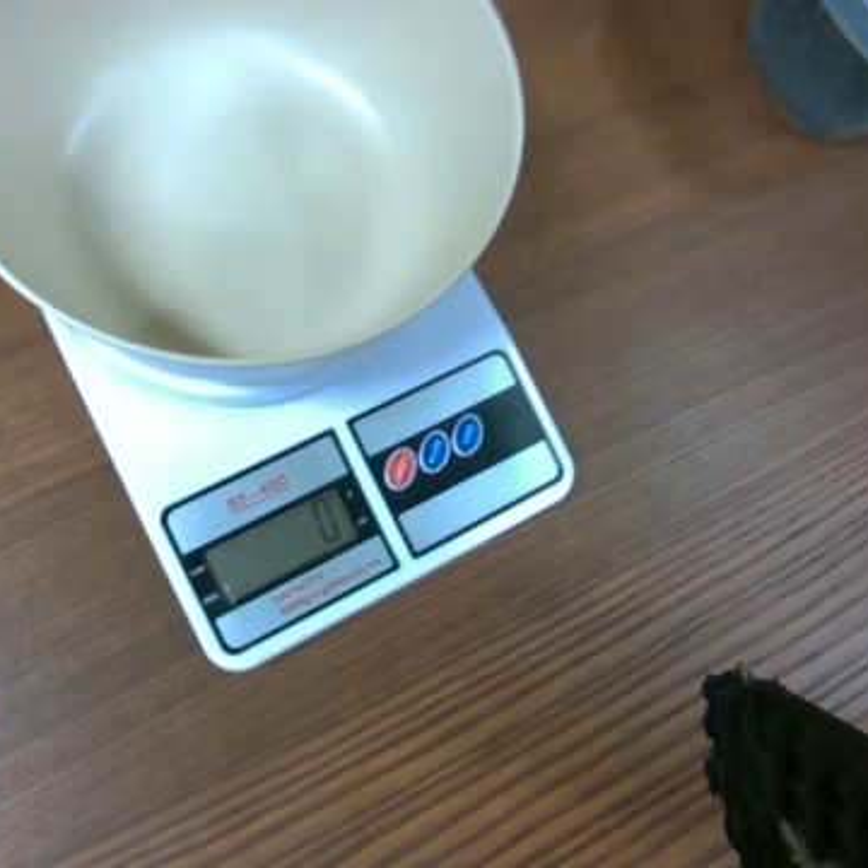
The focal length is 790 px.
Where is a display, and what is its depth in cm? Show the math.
Pixel: (305, 531)
Endpoints: (214, 579), (348, 513)
Apparent size = sqrt((348 - 214)^2 + (579 - 513)^2) = 149 px
True size ≈ 5.2 cm
Distance from the camera = focal length * true size / apparent size = 790 * 5.2 / 149 = 27.6 cm
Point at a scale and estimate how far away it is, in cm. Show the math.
Pixel: (321, 483)
Endpoints: (133, 500), (503, 324)
Apparent size = sqrt((503 - 133)^2 + (500 - 324)^2) = 410 px
True size ≈ 15.1 cm
Distance from the camera = focal length * true size / apparent size = 790 * 15.1 / 410 = 29.1 cm
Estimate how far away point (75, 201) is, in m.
0.27
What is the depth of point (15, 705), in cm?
26.8
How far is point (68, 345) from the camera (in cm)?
27.6
